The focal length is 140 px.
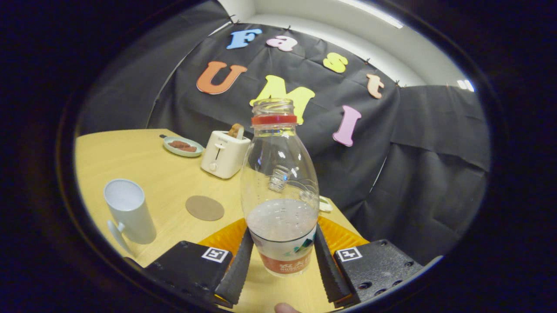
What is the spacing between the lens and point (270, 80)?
0.77 meters

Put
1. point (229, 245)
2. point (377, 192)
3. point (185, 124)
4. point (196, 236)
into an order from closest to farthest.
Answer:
point (229, 245)
point (196, 236)
point (185, 124)
point (377, 192)

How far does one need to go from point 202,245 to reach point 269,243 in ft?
0.17

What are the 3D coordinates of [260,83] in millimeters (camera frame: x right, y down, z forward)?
(-144, -565, 768)

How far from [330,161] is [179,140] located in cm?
86.8

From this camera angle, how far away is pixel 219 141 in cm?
43.7

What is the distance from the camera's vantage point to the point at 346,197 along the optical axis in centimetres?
91.3

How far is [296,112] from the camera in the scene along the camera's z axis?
2.661 ft

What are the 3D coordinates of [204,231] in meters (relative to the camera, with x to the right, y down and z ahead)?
(-0.154, 0.157, 0.217)

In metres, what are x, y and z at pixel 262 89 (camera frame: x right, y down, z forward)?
(-0.128, -0.515, 0.774)

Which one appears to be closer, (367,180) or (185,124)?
(185,124)

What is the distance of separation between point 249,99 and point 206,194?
0.68 meters

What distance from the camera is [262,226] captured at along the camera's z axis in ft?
0.30

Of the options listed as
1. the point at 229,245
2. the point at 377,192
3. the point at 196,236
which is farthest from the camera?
the point at 377,192

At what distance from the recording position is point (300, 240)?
0.301 ft

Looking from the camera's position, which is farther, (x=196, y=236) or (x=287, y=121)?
(x=196, y=236)

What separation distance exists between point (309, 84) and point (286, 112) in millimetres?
915

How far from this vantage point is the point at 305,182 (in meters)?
0.09

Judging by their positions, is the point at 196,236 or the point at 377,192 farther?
the point at 377,192

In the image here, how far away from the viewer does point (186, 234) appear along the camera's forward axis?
18.4 centimetres

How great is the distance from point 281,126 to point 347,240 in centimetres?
10.7

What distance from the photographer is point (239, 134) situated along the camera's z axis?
530mm

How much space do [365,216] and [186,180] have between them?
1076 mm
